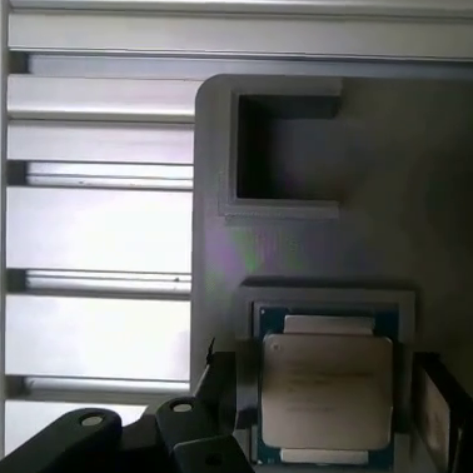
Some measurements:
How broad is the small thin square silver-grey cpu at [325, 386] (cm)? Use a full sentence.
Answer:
The real width of the small thin square silver-grey cpu at [325, 386] is roughly 4.2cm.
